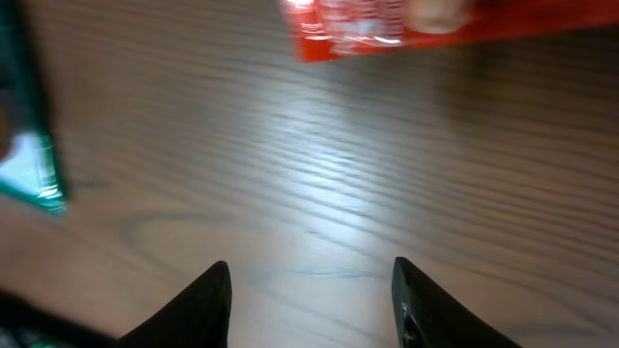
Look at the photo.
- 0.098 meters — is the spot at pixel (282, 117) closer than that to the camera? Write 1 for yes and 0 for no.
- 0
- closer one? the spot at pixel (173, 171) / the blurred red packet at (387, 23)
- the blurred red packet at (387, 23)
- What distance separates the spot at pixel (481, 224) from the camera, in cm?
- 14.0 centimeters
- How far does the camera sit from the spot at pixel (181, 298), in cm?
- 7.0 centimeters
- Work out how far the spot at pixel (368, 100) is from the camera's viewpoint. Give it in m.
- 0.128 meters
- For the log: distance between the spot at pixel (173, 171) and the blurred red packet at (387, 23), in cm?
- 13.5 centimeters
